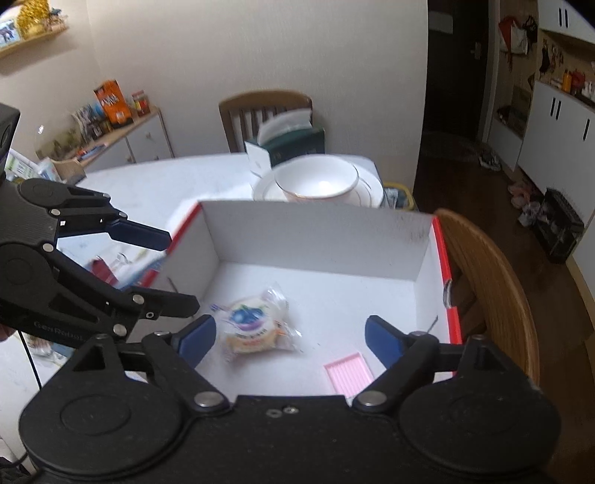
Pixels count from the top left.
distance camera to the spot at pixel [527, 211] (m) = 1.423
the spot at pixel [250, 187] distance from lens (m) = 0.533
distance from camera to the spot at pixel [146, 231] (m) = 0.196
estimated 3D distance, the spot at pixel [363, 124] to the spot at pixel [146, 231] (m) = 1.190
the spot at pixel [464, 100] camera depth (m) = 2.086
the spot at pixel [324, 284] range from camera (m) = 0.350
relative depth the spot at pixel [363, 124] wrt the spot at pixel [374, 331] (m) = 1.019
